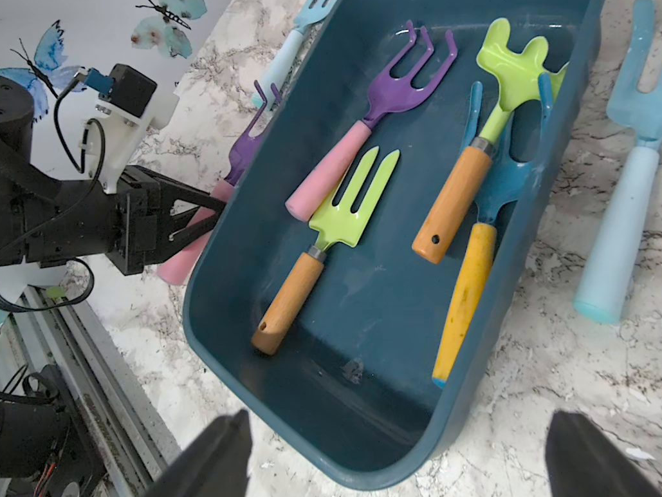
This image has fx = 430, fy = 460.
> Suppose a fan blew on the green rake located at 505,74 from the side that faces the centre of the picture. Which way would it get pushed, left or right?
right
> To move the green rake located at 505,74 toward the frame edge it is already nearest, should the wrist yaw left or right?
left
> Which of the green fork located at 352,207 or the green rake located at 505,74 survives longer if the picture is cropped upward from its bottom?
the green rake
